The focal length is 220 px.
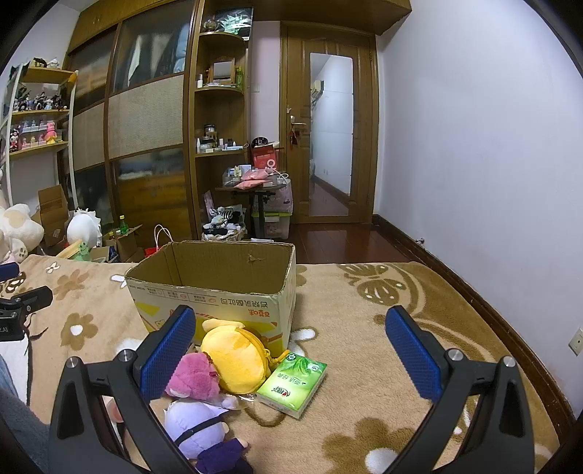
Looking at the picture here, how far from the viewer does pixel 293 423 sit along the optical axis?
188 mm

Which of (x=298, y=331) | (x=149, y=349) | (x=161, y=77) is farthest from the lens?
(x=161, y=77)

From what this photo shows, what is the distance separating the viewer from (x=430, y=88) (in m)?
1.046

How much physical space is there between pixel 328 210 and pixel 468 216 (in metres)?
1.355

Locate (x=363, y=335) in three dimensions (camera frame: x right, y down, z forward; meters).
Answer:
(0.109, 0.140, 0.304)

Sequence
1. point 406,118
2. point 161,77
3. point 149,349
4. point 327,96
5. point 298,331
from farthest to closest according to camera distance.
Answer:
point 327,96
point 406,118
point 161,77
point 298,331
point 149,349

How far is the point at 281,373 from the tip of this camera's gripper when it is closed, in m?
0.151

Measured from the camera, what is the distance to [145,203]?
1.371 m

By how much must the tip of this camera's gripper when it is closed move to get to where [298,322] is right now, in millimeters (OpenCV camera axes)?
(11, 93, 218)

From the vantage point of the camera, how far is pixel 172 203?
1.390 meters

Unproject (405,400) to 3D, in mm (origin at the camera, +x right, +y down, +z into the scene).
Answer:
(139, 193, 198)

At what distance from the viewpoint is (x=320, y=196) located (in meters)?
2.093

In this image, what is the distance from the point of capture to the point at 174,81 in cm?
100.8

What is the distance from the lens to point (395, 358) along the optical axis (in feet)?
0.842

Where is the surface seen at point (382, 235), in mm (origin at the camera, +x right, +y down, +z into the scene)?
(843, -63, 1955)

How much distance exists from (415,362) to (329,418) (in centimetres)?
19.3

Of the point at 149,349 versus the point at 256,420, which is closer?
the point at 149,349

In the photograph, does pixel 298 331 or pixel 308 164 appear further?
pixel 308 164

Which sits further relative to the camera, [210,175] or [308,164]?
[308,164]

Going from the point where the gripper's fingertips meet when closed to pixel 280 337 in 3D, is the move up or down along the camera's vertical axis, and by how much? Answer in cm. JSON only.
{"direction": "down", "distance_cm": 8.2}

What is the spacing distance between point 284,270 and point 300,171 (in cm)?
168.9

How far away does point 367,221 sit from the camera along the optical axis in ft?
7.152

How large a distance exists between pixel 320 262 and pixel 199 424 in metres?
1.378

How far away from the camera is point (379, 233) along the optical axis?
1996 mm

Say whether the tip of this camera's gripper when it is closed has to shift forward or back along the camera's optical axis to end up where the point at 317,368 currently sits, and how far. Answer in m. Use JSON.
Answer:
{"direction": "forward", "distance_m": 0.103}

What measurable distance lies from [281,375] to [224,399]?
0.235 ft

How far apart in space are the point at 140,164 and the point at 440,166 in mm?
2043
